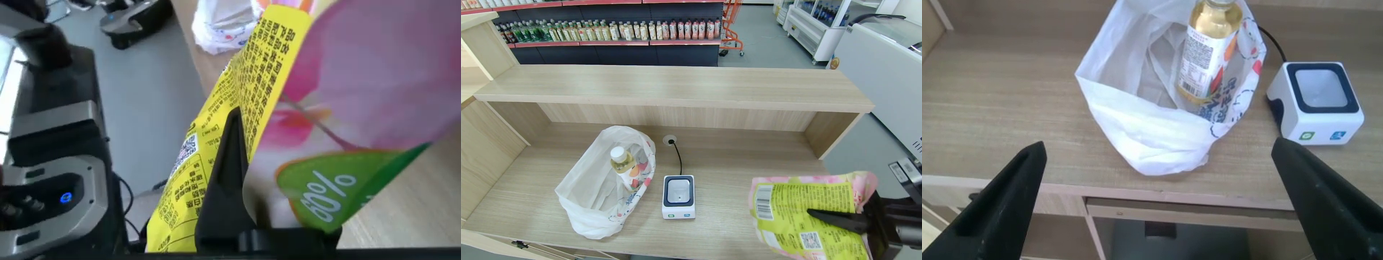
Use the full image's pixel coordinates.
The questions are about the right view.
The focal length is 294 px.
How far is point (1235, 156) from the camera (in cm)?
42.6
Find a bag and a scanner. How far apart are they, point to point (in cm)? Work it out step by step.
Bag: at (1149, 129), depth ≈ 36.4 cm
Scanner: at (1317, 103), depth ≈ 40.8 cm
Difference across the image ≈ 24.2 cm
Depth difference = 40.8 - 36.4 = 4.4 cm
Straight-line distance = √(difference across the image² + depth difference²) = √(24.2² + 4.4²) = 24.6 cm
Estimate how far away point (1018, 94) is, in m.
0.483
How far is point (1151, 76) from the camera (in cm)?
50.2
